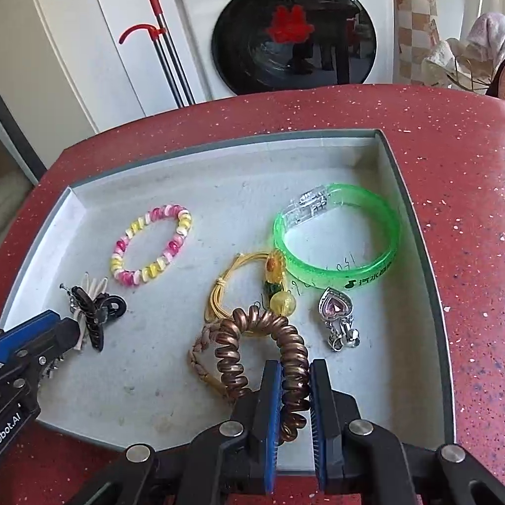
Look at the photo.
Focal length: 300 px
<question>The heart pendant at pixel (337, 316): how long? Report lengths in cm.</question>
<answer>That's around 3.1 cm.</answer>
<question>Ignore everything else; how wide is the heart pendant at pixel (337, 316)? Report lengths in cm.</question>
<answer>Something like 1.5 cm.</answer>
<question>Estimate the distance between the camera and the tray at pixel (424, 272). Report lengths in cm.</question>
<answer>Estimated at 13.2 cm.</answer>
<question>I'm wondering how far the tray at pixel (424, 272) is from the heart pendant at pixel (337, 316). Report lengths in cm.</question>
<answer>Approximately 4.8 cm.</answer>
